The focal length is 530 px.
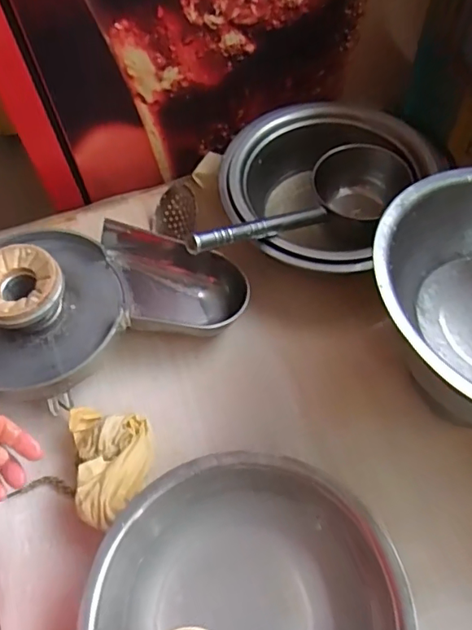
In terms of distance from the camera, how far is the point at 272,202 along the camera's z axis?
895 mm

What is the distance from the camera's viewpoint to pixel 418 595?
57.9 centimetres

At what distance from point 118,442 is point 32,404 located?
13.0 centimetres

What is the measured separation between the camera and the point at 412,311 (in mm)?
565

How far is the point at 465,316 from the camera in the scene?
582 mm

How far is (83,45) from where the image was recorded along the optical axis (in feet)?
2.422

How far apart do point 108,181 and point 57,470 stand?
0.518 m

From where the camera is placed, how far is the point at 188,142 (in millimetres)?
893

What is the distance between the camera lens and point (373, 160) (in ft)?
2.639

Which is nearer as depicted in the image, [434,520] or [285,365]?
[434,520]

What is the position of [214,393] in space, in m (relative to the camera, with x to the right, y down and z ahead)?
(-0.030, 0.109, 0.727)

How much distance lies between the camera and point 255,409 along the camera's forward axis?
0.714 metres

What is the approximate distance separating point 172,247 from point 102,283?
116mm

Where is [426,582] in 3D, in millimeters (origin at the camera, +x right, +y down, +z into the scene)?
(211, 297, 584)

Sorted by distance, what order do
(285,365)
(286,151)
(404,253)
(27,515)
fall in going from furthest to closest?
(286,151), (285,365), (27,515), (404,253)

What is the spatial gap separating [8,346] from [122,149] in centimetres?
38.6

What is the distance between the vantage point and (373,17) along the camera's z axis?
0.810 metres

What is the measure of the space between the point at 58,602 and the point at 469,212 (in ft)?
2.086

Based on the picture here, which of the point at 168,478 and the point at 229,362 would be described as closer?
the point at 168,478

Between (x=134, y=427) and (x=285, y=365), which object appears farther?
(x=285, y=365)

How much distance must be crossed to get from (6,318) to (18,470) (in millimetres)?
231

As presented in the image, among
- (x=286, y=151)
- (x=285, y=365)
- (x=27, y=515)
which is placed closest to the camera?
(x=27, y=515)

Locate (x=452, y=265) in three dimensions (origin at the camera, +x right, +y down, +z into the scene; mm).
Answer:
(254, -58, 616)
